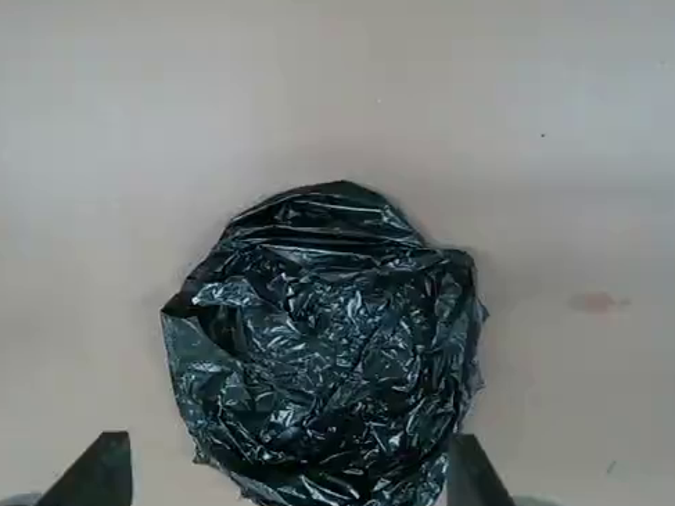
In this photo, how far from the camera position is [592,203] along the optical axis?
1.905 feet

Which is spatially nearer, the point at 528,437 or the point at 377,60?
the point at 377,60

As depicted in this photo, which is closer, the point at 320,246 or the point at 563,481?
the point at 320,246

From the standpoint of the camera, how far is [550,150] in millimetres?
570

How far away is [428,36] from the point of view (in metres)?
0.55

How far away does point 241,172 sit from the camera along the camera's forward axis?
22.03 inches

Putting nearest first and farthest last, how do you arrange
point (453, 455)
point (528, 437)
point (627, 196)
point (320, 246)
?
1. point (453, 455)
2. point (320, 246)
3. point (627, 196)
4. point (528, 437)

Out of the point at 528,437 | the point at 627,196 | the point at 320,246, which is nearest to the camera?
the point at 320,246

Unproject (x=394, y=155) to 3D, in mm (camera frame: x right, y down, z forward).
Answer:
(59, -100, 563)

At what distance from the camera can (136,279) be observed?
1.886ft

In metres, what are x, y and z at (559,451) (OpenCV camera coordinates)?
(0.260, 0.233, 0.629)

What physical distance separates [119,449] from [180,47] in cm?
48.9

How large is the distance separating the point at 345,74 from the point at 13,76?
0.34 m

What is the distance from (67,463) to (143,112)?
412 millimetres

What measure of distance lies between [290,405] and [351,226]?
0.22 meters

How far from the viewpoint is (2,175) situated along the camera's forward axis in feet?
1.81

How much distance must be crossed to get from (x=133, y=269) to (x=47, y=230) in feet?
0.33

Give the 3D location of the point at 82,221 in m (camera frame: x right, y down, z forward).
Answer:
(-0.271, -0.034, 0.563)

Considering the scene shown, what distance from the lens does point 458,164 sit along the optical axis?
1.863 ft

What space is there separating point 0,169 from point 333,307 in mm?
377

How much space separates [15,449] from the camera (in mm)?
605

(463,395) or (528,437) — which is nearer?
(463,395)

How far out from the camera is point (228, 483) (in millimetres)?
620
